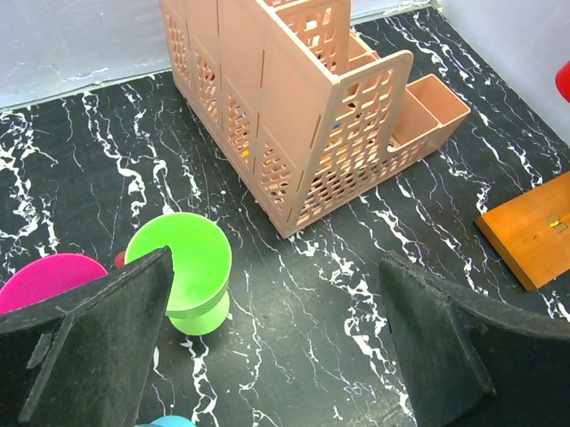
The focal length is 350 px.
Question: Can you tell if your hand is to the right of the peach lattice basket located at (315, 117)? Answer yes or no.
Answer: No.

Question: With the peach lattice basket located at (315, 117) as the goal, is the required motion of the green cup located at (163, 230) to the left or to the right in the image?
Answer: Right.

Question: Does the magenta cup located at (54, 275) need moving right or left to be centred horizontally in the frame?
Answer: Right.

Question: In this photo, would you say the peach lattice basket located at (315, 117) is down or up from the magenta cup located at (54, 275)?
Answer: Up.

